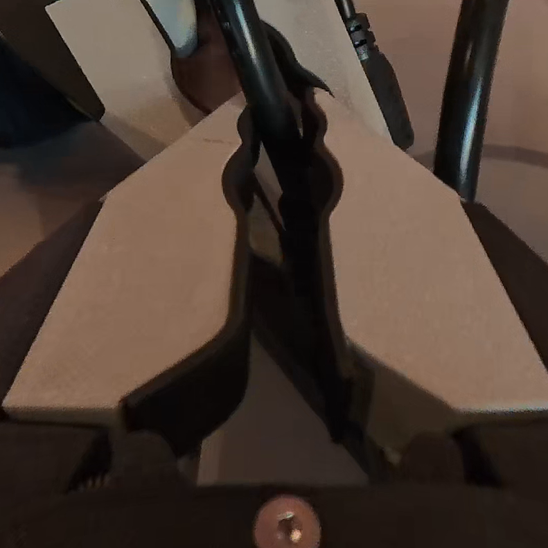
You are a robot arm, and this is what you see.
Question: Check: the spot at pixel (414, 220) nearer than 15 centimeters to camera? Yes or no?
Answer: Yes.

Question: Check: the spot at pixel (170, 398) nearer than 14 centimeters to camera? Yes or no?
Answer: Yes.

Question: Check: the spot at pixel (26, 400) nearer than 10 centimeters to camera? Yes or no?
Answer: Yes.

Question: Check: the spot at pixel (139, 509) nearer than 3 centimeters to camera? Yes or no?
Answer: No.

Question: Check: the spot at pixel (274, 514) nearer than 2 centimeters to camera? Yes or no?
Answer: No.

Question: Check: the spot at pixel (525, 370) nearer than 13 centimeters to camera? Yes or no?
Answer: Yes.

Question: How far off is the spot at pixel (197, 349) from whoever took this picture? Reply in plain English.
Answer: Maybe 7.4 centimeters.

